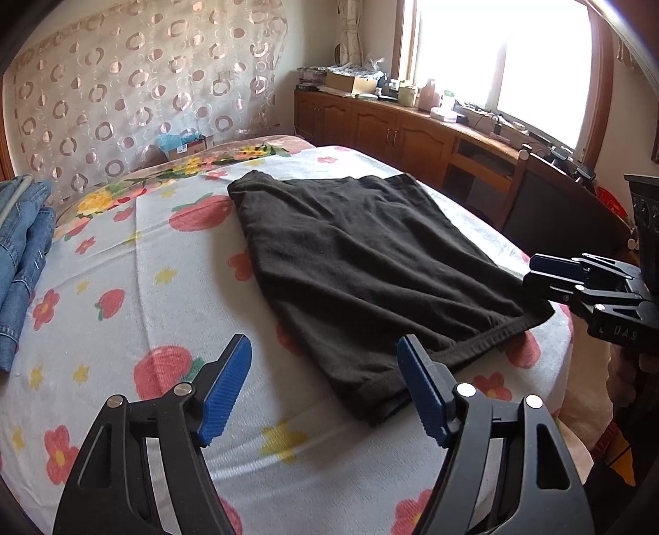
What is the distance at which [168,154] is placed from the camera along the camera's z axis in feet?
4.348

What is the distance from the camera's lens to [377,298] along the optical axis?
6.70 inches

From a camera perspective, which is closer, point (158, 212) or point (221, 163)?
point (158, 212)

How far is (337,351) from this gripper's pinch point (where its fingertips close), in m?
0.018

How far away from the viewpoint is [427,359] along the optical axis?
3.52 inches

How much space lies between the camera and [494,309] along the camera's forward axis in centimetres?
16.9

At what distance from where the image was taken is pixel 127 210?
25.8 centimetres

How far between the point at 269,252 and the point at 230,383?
120 mm

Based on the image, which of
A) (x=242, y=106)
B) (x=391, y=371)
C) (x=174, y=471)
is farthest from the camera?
(x=242, y=106)

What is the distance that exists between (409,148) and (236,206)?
4.255 feet

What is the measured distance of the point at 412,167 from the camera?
1271mm

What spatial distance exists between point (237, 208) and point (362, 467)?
24.7 centimetres

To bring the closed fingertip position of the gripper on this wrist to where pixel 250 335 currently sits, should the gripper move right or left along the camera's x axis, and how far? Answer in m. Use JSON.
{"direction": "left", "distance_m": 0.047}

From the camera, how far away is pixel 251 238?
202 millimetres

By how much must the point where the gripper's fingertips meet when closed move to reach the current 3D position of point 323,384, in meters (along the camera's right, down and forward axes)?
(0.000, 0.026, 0.005)

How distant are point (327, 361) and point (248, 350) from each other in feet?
0.157

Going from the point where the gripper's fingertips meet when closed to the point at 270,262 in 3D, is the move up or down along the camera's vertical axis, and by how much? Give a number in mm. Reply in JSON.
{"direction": "up", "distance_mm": 45}

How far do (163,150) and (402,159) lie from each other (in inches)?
61.42

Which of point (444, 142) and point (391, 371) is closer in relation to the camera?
point (391, 371)

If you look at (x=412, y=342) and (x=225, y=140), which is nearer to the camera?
(x=412, y=342)

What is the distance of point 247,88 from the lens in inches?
57.44

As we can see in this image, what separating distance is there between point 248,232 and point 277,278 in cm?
5.9

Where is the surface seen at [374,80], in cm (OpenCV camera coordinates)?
(35.0, -135.4, 134.5)

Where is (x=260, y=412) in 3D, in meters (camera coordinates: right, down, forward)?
(-0.034, 0.073, 0.122)

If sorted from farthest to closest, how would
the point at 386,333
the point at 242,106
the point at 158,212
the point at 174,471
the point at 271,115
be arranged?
the point at 271,115 → the point at 242,106 → the point at 158,212 → the point at 386,333 → the point at 174,471

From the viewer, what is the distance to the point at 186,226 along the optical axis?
232 millimetres

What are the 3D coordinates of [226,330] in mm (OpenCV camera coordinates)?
(-64, 35, 156)
